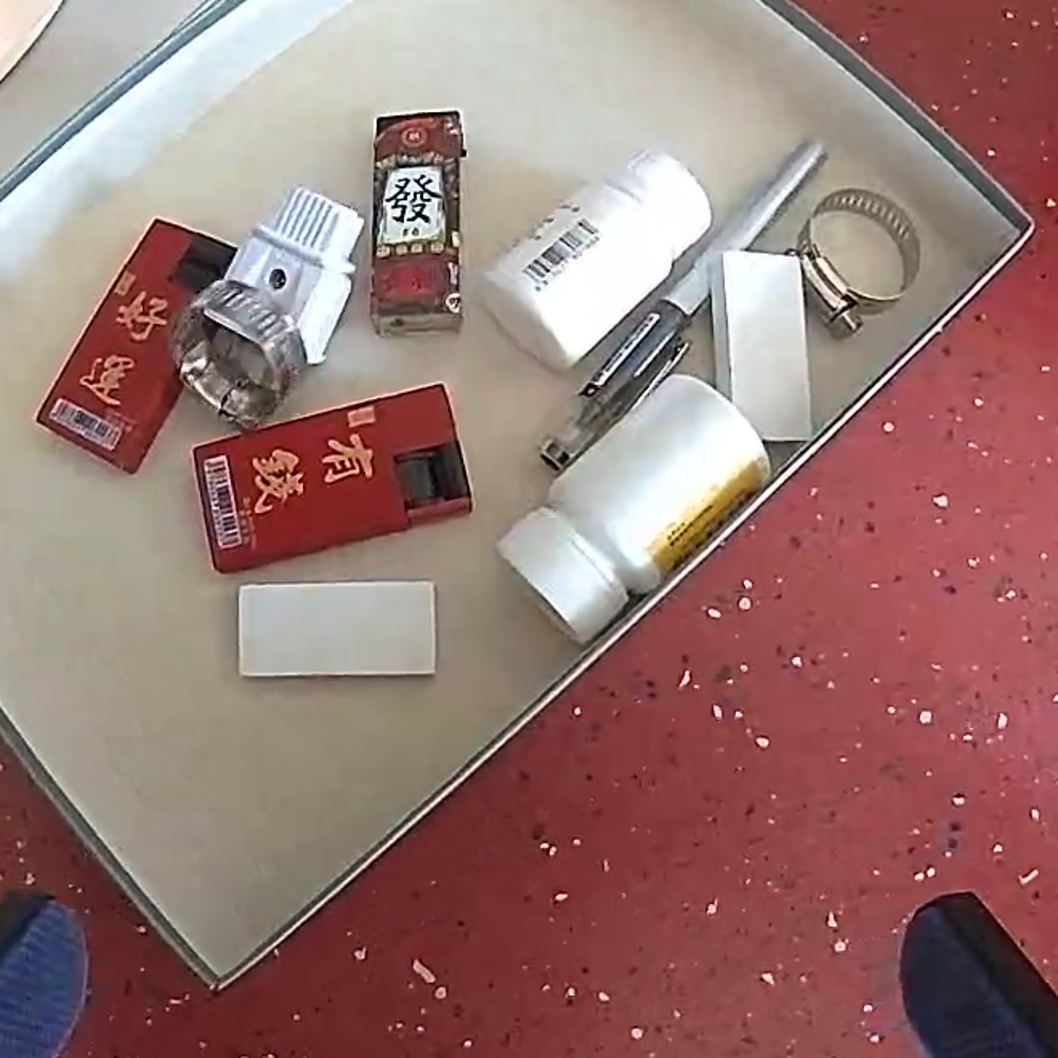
1. If this photo were flipped top-to-bottom, which side of the white bottle at column 680, row 462 would the white block at column 297, row 627 be on: left or right?
left
2. To carry the white bottle at column 680, row 462 over to the white block at column 297, row 627, should the arm head toward the left side of the frame?
yes
